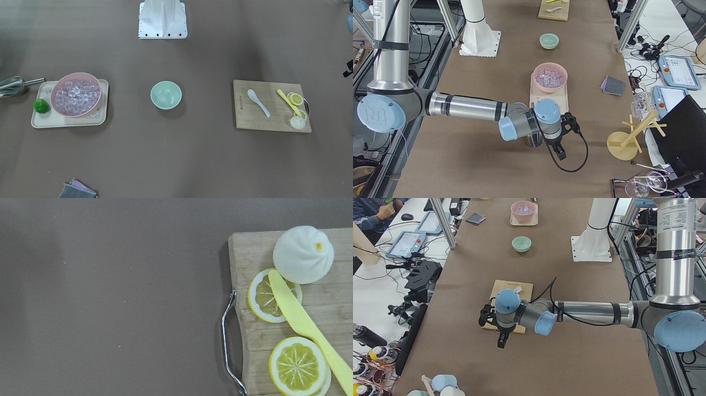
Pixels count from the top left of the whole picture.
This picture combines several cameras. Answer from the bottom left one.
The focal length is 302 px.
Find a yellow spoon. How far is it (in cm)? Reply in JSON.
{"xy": [308, 329], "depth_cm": 31.0}
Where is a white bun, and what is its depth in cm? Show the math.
Location: (304, 253)
Endpoints: (276, 241), (330, 268)
Size in the image = √((330 - 276)² + (268 - 241)²) = 60 px
Actual size ≈ 5.8 cm
Depth = focal length · actual size / size in the image = 302 · 5.8 / 60 = 29.2 cm
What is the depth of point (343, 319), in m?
0.32
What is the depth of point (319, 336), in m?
0.31
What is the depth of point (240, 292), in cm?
32.1
